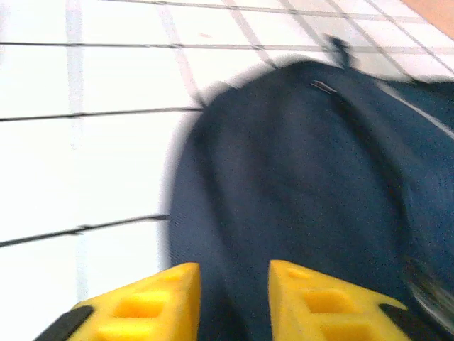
If I wanted my jaws lined up with the smooth navy fabric located at x=298, y=177, how far would I slide sideways? Answer in centimetres.
4.7 centimetres right
After a 21 centimetres push forward along its pointing axis, is the end effector still shy of the smooth navy fabric located at x=298, y=177?
no
